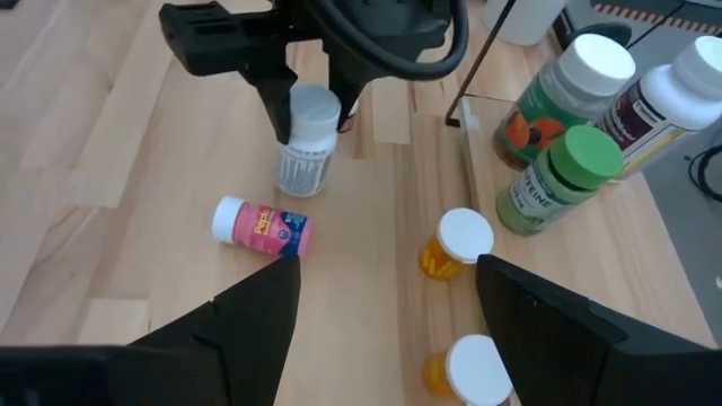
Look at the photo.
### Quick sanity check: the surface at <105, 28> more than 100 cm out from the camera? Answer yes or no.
No.

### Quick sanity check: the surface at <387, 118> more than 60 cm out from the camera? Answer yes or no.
No.

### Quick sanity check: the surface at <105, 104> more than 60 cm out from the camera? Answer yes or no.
No.

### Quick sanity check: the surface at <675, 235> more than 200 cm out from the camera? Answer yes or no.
No.

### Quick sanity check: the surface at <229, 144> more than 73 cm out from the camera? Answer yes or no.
No.

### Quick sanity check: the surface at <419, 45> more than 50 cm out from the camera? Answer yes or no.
No.

